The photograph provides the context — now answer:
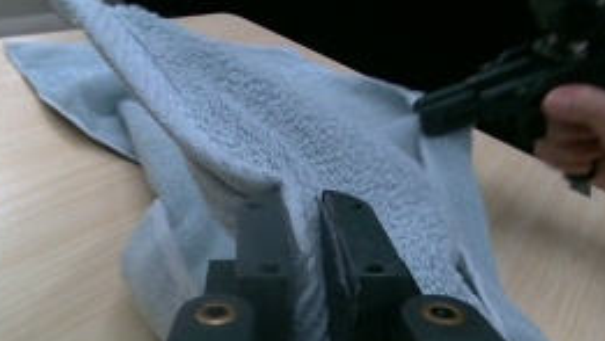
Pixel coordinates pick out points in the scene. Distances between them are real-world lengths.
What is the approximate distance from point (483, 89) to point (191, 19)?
0.414 meters

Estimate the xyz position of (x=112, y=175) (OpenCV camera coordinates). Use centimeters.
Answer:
(-13.7, 0.3, 35.0)

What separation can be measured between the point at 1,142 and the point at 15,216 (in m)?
0.080

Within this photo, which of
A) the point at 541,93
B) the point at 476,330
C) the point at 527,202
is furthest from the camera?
the point at 527,202

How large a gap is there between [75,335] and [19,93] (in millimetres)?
244

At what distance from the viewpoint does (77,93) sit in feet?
1.288

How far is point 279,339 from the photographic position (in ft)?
0.254

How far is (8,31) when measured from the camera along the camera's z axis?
5.237 feet

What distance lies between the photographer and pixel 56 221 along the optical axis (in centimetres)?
29.7

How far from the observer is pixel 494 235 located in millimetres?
453

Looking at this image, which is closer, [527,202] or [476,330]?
[476,330]

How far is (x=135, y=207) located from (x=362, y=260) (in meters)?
0.279

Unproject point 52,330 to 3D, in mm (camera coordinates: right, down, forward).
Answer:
(-125, 80, 236)

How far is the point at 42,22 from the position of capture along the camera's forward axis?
1700mm

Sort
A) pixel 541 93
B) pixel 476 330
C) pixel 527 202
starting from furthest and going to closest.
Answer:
1. pixel 527 202
2. pixel 541 93
3. pixel 476 330

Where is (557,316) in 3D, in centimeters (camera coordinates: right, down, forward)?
(18.7, 10.8, 38.4)

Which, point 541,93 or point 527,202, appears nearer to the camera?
point 541,93

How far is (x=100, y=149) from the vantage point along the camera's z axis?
0.369 m

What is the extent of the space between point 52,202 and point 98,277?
69 millimetres

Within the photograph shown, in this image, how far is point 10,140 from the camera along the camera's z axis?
344 millimetres

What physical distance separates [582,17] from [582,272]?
21.1cm

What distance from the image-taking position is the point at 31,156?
13.25 inches
